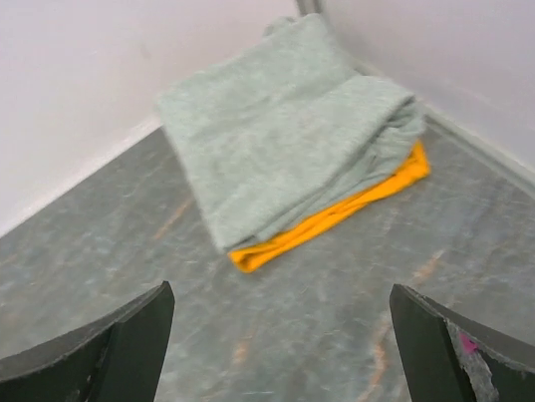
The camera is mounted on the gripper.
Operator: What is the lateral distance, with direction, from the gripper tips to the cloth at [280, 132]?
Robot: That's 0.002 metres left.
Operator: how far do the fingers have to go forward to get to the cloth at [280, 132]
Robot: 0.242 metres.
